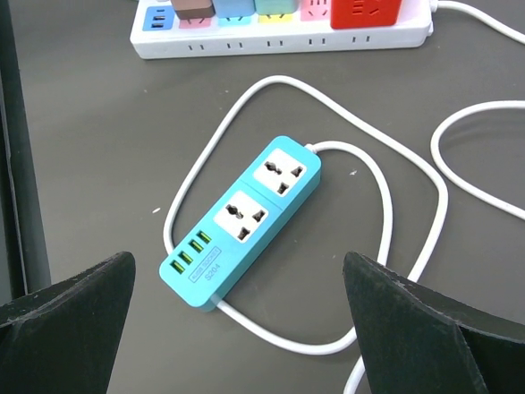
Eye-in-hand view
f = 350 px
* **the red adapter sideways correction (centimetres):** right: 10
* **the light blue plug at column 222, row 246 left/right of gripper:** left
* **depth at the white power strip (centimetres):** 35
* **the red adapter approach depth from the fingertips (centimetres):** 26
